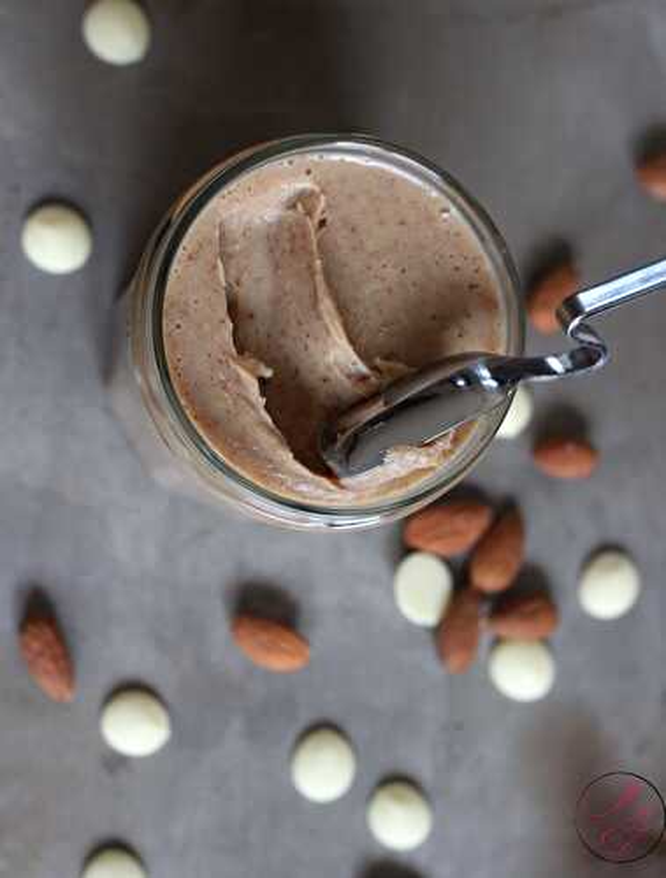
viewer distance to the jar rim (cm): 36.0
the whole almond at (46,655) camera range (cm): 41.7
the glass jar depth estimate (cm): 36.3
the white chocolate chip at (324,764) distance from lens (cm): 43.1
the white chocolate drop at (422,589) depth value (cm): 43.6
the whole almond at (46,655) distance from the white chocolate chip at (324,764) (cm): 6.9
